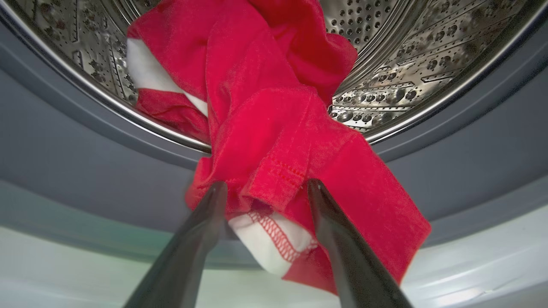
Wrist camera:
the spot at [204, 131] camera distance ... 16 centimetres
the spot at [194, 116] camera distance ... 16 centimetres
